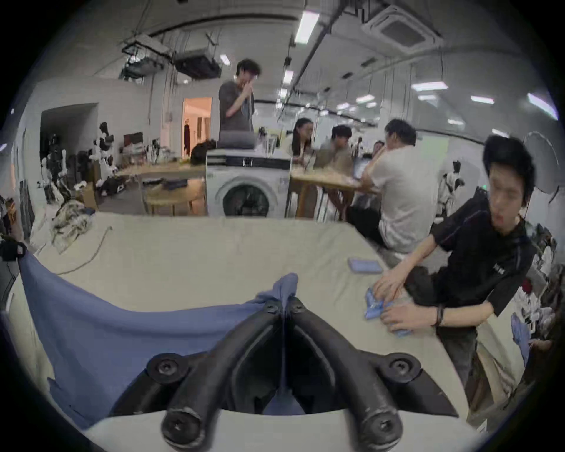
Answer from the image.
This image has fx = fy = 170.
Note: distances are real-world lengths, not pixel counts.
> From pixel x=330, y=232, how far is pixel x=191, y=244? A rough figure will do.
distance from pixel x=330, y=232 to pixel x=191, y=244 is roughly 64cm
> Find the difference in distance from the camera, pixel x=380, y=130 versus pixel x=191, y=244. A rough figure will do.
Behind pixel x=191, y=244, at a greater camera distance, sits pixel x=380, y=130, by 422cm.
> how far past pixel x=257, y=270 is pixel x=404, y=221, depth-wise
A rough figure will do.
The range offset of pixel x=404, y=221 beyond pixel x=257, y=270 is 30cm.
> how about pixel x=324, y=98, is it farther than 1000cm from the camera
True or false?
false
